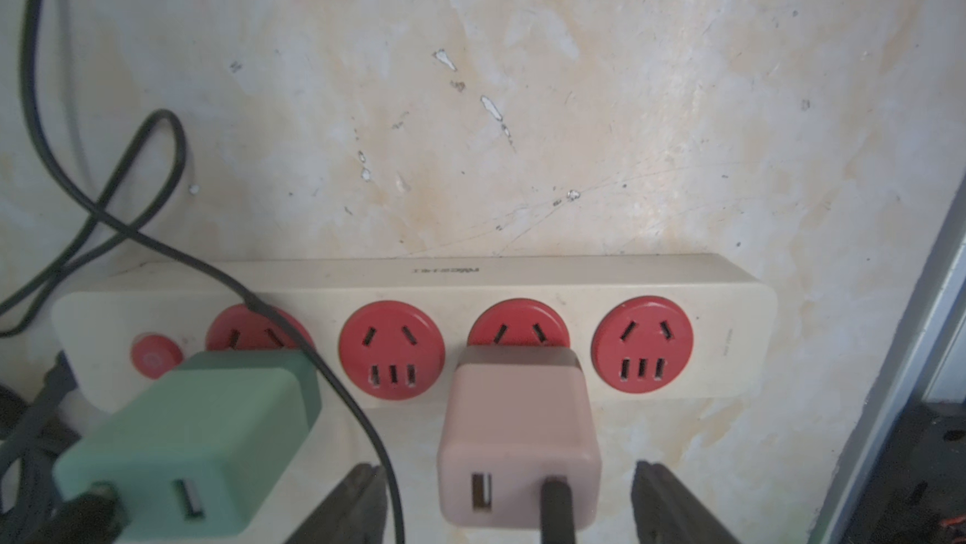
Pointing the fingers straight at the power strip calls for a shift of 0.106 m to the left and 0.025 m up.
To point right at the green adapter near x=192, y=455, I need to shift 0.067 m to the left and 0.016 m up.
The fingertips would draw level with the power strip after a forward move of 0.037 m.
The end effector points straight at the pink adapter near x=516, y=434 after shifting 0.005 m to the right and 0.011 m up.
